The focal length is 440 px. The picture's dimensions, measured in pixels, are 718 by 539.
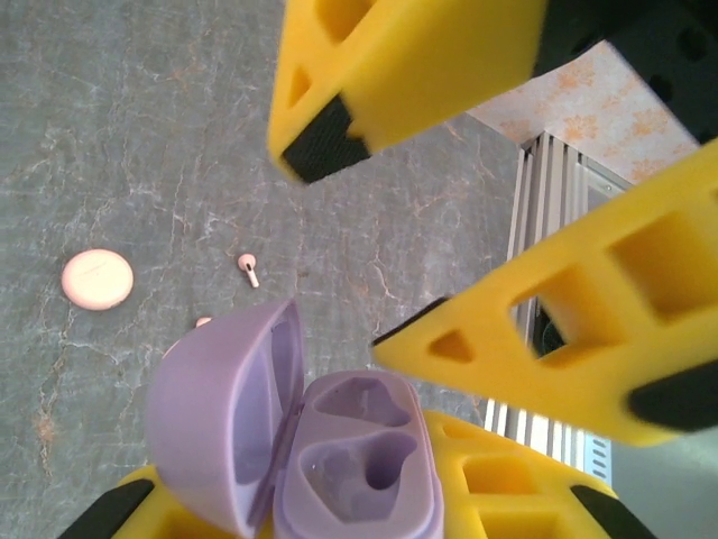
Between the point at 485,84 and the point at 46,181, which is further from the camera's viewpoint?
the point at 46,181

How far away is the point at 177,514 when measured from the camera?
6.0cm

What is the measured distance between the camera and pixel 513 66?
0.303 ft

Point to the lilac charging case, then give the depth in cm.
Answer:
[337,449], 6.5 cm

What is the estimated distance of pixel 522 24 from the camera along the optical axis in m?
0.081

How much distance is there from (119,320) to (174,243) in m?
0.083

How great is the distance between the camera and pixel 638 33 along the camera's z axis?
0.304 ft

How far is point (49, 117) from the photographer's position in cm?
39.9

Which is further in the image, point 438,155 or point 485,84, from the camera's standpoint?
point 438,155

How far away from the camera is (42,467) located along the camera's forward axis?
0.299 meters

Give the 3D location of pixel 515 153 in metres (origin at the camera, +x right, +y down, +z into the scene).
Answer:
(0.240, -0.173, 0.651)

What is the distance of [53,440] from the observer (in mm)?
307

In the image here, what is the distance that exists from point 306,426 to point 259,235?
0.378 meters

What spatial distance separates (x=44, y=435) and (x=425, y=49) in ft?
1.183

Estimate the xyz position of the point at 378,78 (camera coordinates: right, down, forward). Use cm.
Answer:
(0.4, -3.2, 7.3)

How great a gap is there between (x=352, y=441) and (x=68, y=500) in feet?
1.080

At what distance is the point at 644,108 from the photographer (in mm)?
623
